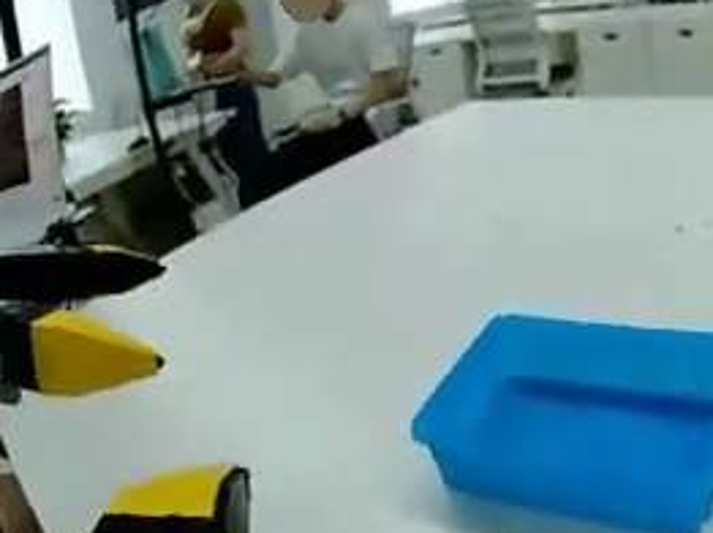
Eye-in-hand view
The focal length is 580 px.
1. What's the depth to the point at (564, 390)? No need to be exact.
36 centimetres
2. how far away is the point at (687, 47) from the camera in this shot
No need to be exact.
209 centimetres
3. What depth does the camera see the point at (646, 292) at? No need to be exact.
44 centimetres
4. How much distance separates the camera from the point at (227, 322)? No need to be exact.
61 centimetres
5. Compute the depth of the point at (417, 379) in camera coordinates. No need to be exact.
44 centimetres
